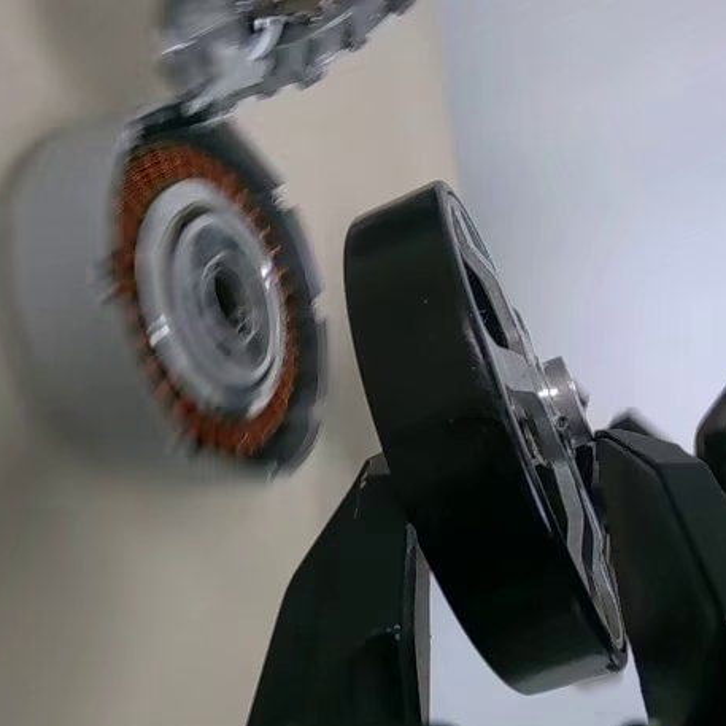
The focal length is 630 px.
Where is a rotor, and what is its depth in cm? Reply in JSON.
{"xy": [482, 461], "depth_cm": 7.0}
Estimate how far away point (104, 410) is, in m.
0.130
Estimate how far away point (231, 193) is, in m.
0.169
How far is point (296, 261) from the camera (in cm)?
20.0
